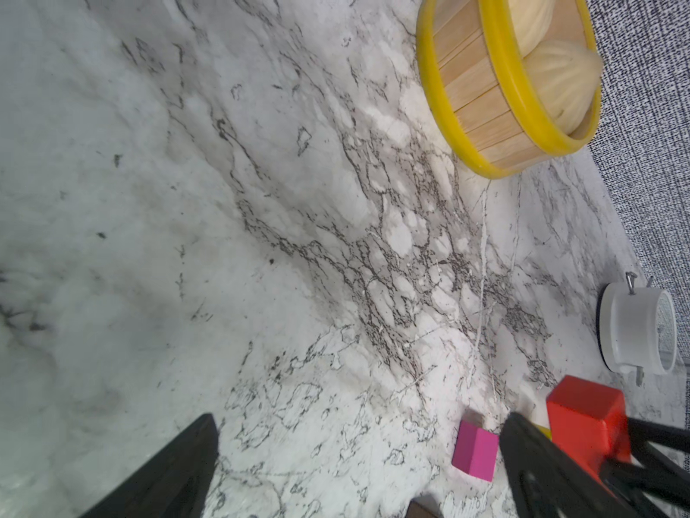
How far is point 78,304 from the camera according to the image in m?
0.11

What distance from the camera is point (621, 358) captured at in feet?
1.14

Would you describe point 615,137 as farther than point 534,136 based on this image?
Yes

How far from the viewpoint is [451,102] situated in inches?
8.34

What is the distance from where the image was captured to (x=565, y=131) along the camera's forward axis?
231 millimetres

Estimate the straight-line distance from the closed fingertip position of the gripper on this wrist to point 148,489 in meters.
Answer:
0.06

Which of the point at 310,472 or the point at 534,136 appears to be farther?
the point at 534,136

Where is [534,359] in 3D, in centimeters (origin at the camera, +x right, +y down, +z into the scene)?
(18.7, 9.2, 27.4)

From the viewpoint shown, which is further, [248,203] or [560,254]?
[560,254]

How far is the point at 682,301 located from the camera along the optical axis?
548 mm

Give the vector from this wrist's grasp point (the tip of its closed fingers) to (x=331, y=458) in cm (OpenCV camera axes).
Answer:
(-1.1, 4.8, 6.3)

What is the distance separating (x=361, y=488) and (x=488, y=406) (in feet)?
0.42

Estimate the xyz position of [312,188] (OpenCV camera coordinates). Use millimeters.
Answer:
(-17, -37, 165)

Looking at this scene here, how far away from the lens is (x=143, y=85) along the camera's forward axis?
128mm

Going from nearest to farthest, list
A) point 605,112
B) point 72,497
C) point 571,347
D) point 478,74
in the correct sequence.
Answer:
point 72,497 → point 478,74 → point 571,347 → point 605,112

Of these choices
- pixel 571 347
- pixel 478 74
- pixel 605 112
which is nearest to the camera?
pixel 478 74

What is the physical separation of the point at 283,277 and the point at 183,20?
120mm

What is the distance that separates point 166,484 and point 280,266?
0.09 metres

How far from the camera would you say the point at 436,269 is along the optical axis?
0.21 m

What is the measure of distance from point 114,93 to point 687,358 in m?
1.08

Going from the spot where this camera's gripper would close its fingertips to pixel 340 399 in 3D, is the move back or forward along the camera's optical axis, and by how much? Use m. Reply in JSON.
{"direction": "forward", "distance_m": 0.069}

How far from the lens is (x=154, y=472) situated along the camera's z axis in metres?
0.07

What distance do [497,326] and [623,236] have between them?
389 millimetres

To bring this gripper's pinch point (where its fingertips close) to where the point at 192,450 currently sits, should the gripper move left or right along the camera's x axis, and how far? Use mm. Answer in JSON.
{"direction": "left", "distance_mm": 46}

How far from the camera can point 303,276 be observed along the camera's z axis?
158 mm

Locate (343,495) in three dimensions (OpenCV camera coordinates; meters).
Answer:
(0.000, 0.122, 0.157)

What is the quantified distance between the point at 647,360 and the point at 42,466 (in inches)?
20.51
